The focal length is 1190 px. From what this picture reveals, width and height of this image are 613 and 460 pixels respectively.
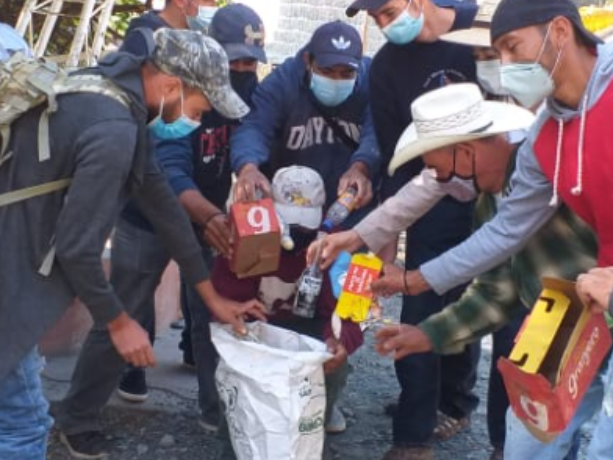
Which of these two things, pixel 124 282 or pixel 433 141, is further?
pixel 124 282

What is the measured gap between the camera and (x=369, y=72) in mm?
4716

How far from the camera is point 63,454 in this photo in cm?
473

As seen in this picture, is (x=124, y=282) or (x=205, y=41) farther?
(x=124, y=282)

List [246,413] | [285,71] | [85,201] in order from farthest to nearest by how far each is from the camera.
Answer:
[285,71] → [246,413] → [85,201]

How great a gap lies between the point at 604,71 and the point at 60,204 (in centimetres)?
153

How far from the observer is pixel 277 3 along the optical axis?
21005mm

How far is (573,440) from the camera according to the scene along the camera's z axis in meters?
3.86

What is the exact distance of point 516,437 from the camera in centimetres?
362

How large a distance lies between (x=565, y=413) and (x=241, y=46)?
7.71ft

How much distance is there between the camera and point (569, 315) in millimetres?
3078

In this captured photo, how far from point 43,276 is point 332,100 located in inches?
65.0

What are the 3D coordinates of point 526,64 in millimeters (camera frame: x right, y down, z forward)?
(602, -451, 3253)

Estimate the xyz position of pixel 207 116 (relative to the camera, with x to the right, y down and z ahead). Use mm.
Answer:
(-401, -458, 4868)

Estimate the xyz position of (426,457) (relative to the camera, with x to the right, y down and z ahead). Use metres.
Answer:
(0.47, 0.90, 4.66)

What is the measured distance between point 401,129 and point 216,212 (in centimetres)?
79

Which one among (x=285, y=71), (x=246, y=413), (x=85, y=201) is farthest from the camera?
(x=285, y=71)

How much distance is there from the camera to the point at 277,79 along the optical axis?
467cm

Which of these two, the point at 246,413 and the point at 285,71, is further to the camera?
the point at 285,71

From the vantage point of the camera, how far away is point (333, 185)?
15.4 feet

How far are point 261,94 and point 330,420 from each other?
4.51 feet

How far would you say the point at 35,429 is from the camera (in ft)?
11.3

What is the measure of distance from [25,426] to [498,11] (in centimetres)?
178
